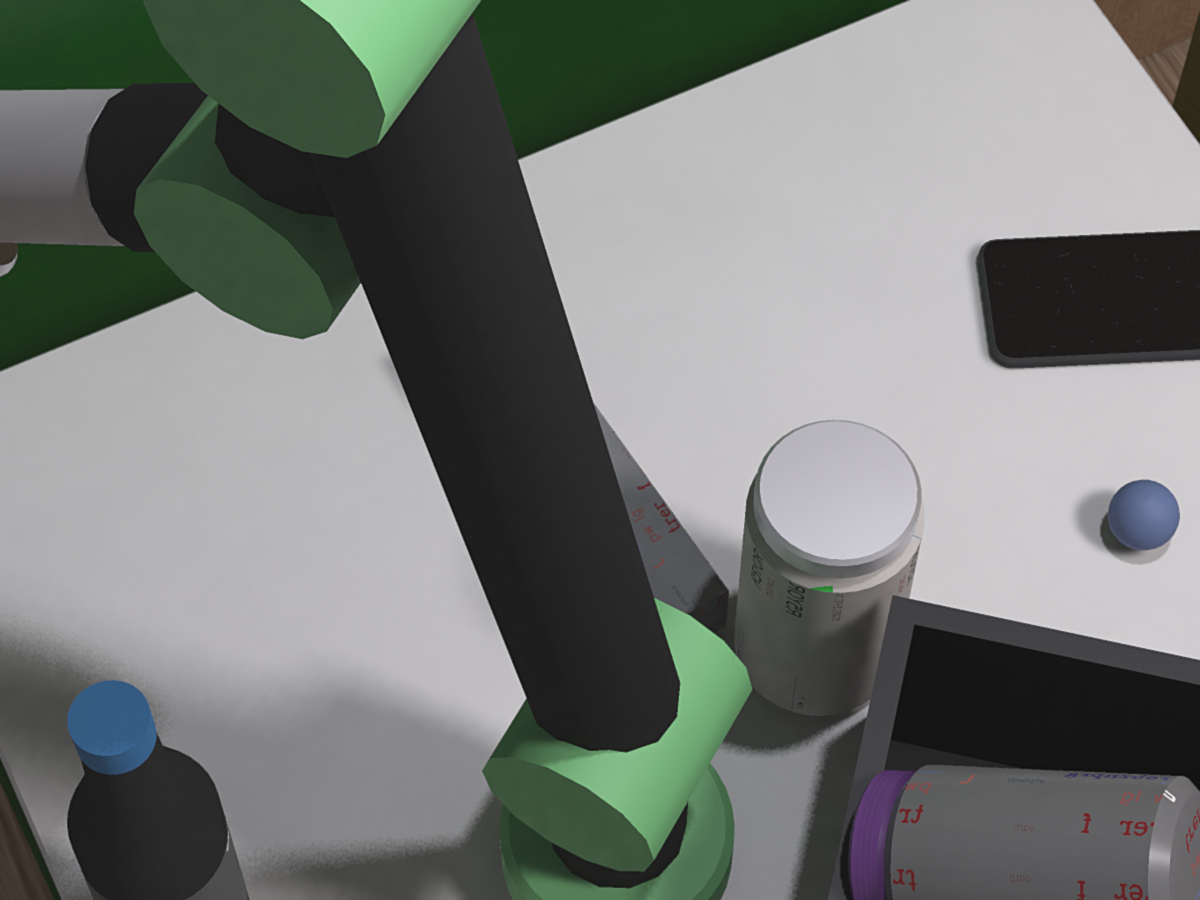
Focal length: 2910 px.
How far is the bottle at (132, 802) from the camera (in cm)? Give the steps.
Physical size ≈ 5.7 cm
Edges: (67, 822), (211, 780)
Size in pixels = √((211 − 67)² + (822 − 780)²) = 150 px
Distance from the camera = focal length × physical size / size in pixels = 2910 × 5.7 / 150 = 110.6 cm
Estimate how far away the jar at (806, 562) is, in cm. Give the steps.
Physical size ≈ 7.2 cm
Edges: (742, 550), (911, 584)
Size in pixels = √((911 − 742)² + (584 − 550)²) = 172 px
Distance from the camera = focal length × physical size / size in pixels = 2910 × 7.2 / 172 = 121.8 cm
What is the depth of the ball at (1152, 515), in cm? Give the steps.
Physical size ≈ 3.2 cm
Edges: (1108, 515), (1179, 515)
Size in pixels = 1179 − 1108 = 71 px
Distance from the camera = focal length × physical size / size in pixels = 2910 × 3.2 / 71 = 131.2 cm
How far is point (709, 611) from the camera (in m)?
1.304
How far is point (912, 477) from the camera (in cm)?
119.8
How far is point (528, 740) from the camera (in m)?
1.122
